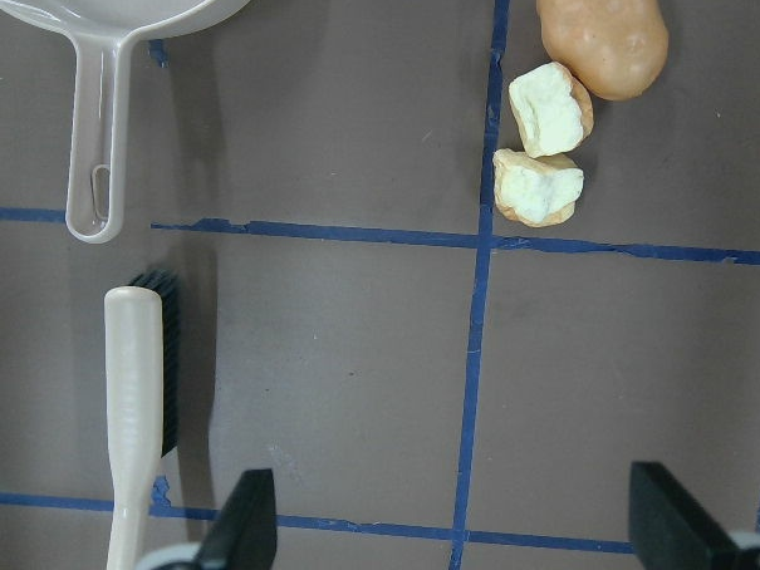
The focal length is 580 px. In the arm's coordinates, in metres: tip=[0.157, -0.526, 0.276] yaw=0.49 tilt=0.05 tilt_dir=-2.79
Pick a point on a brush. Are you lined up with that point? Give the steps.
Brush: at (141, 309)
Going straight down, the gripper lands at: (438, 306)
Gap right in the picture ≈ -0.202 m
Gap up in the picture ≈ 0.009 m
Picture right, in the arm's axes = (cos(yaw), sin(yaw)) = (cos(0.49), sin(0.49)) = (0.882, 0.471)
Picture up, in the arm's axes = (-sin(yaw), cos(yaw)) = (-0.471, 0.882)
Move = gap right * picture right + gap up * picture up = -0.202 * (0.882, 0.471) + 0.009 * (-0.471, 0.882) = (-0.182, -0.087) m
New position = tip + move = (0.157, -0.526) + (-0.182, -0.087) = (-0.025, -0.613) m
Length of the move = sqrt((-0.182)^2 + (-0.087)^2) = 0.202 m
Lined up (within 0.02 m)? 0.202 >= 0.02, so no
